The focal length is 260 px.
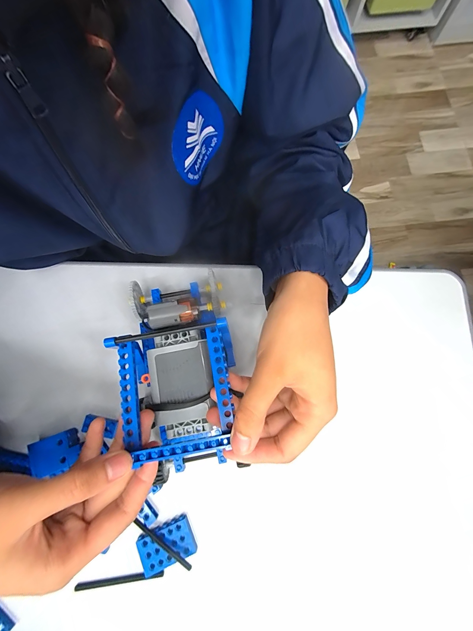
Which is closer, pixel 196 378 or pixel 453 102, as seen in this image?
pixel 196 378

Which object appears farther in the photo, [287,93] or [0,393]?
[0,393]

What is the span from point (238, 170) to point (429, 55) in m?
1.375

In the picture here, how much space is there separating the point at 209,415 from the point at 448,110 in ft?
4.969

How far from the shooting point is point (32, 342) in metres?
0.285

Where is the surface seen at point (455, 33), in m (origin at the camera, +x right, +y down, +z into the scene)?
(0.905, -1.166, 1.096)

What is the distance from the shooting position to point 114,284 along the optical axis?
0.971ft

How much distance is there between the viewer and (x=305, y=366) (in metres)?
0.169

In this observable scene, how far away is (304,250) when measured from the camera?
197 millimetres

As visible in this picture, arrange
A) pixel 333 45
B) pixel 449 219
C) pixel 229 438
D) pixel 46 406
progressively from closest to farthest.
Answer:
1. pixel 229 438
2. pixel 333 45
3. pixel 46 406
4. pixel 449 219

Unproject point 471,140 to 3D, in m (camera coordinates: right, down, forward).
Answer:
(0.911, -0.679, 1.027)

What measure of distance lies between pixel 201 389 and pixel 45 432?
0.176 metres

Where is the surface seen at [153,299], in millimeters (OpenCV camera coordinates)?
(-85, -16, 270)

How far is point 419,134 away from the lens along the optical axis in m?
1.108

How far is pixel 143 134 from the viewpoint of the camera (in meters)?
0.192

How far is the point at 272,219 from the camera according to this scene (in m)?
0.267

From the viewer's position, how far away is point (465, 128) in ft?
3.407

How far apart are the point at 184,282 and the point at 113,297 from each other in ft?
0.261

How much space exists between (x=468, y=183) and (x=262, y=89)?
115.7 cm

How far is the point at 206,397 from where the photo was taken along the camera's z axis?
0.726ft

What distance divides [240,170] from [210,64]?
98 millimetres

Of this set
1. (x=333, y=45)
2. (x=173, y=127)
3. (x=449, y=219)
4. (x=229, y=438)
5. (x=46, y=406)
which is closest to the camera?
(x=229, y=438)

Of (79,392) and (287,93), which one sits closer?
(287,93)
